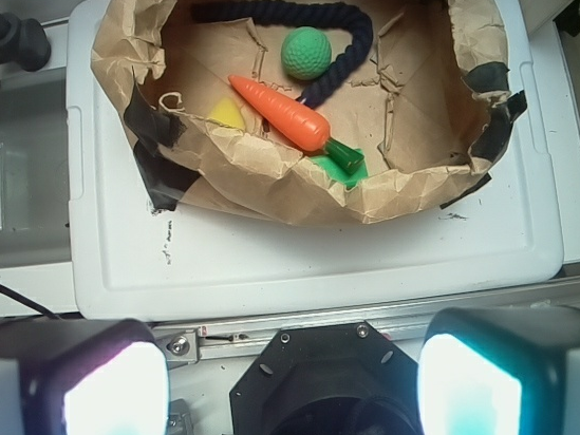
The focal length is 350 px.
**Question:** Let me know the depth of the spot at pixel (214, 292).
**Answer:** Approx. 28.4 cm

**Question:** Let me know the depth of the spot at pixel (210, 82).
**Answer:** Approx. 29.1 cm

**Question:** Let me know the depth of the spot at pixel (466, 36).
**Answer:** Approx. 20.0 cm

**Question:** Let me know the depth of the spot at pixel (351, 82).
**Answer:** Approx. 29.6 cm

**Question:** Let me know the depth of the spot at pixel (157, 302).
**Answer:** Approx. 28.3 cm

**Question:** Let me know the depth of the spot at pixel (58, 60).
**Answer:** Approx. 30.5 cm

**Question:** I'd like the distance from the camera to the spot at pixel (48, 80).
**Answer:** Approx. 30.3 cm

